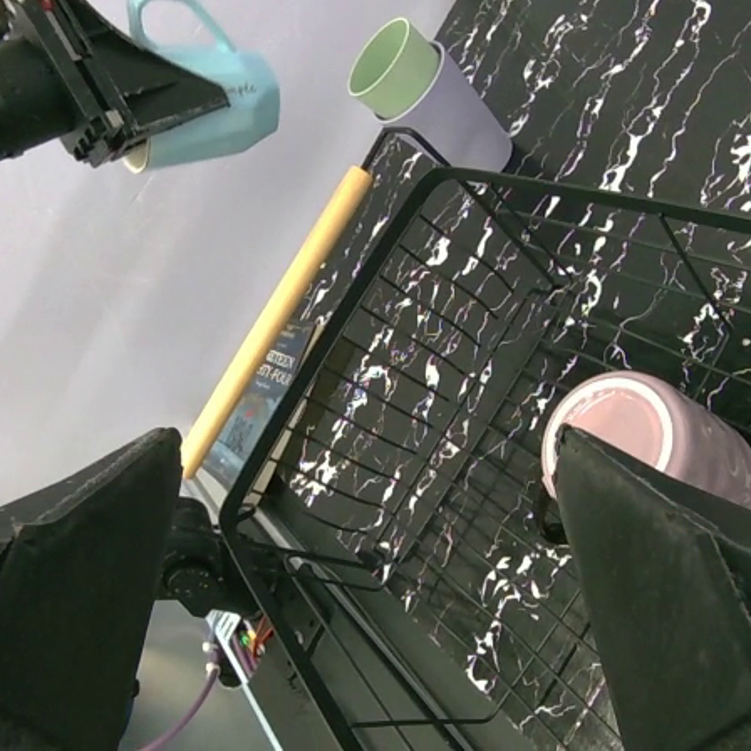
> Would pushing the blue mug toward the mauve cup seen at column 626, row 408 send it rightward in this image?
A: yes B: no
A
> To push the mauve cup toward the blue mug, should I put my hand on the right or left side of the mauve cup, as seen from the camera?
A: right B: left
A
